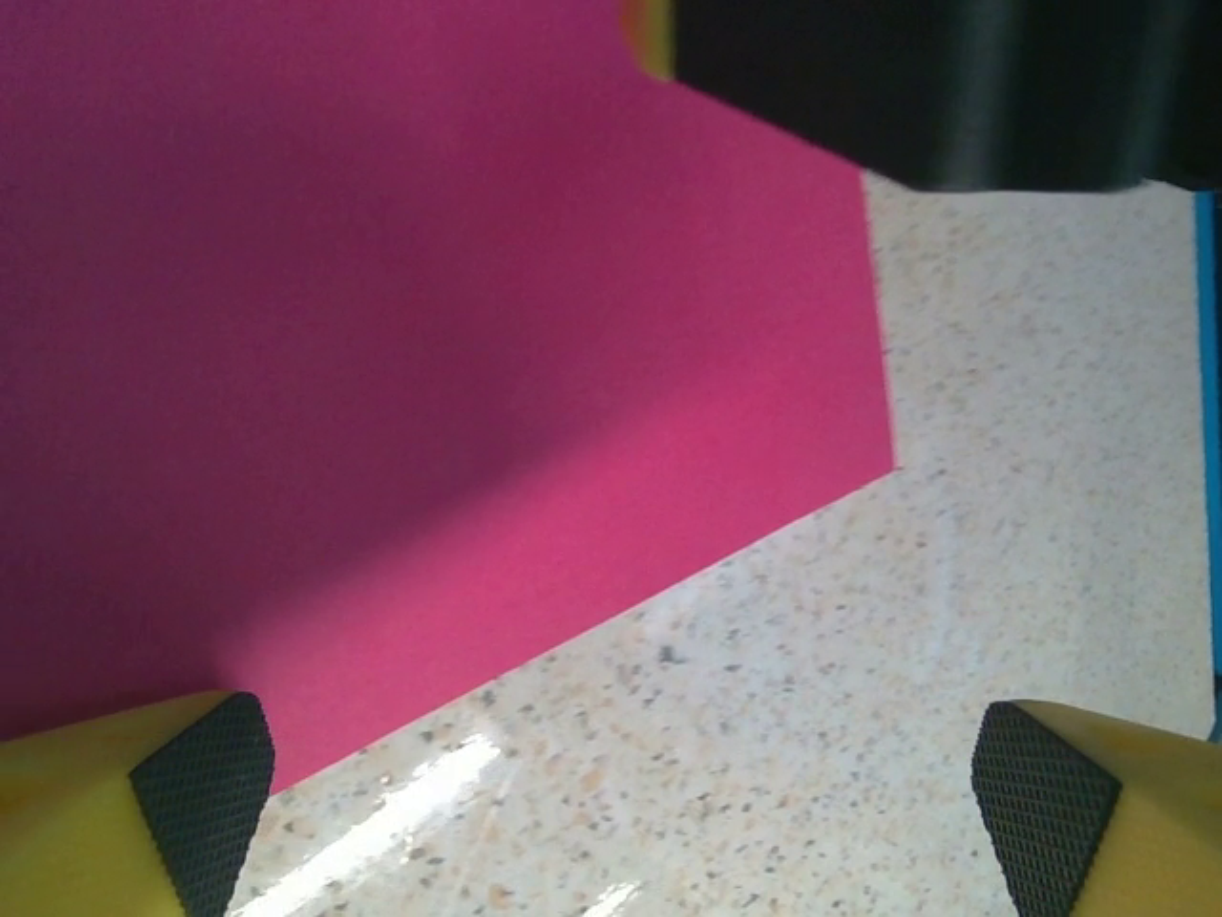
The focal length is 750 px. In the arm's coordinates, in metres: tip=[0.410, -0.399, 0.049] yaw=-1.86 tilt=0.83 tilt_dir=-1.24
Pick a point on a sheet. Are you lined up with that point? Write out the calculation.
Sheet: at (384, 344)
Where the gripper would land if it went straight down: (479, 665)
Offset right in the picture ≈ -0.016 m
Offset up in the picture ≈ 0.050 m
Picture right, in the arm's axes = (cos(yaw), sin(yaw)) = (cos(-1.86), sin(-1.86)) = (-0.285, -0.958)
Picture up, in the arm's axes = (-sin(yaw), cos(yaw)) = (0.958, -0.285)
Move = offset right * picture right + offset up * picture up = -0.016 * (-0.285, -0.958) + 0.050 * (0.958, -0.285) = (0.052, 0.001) m
New position = tip + move = (0.410, -0.399) + (0.052, 0.001) = (0.462, -0.398) m
Distance to move = sqrt(0.052^2 + 0.001^2) = 0.052 m
Lined up (within 0.02 m)? 0.052 >= 0.02, so no
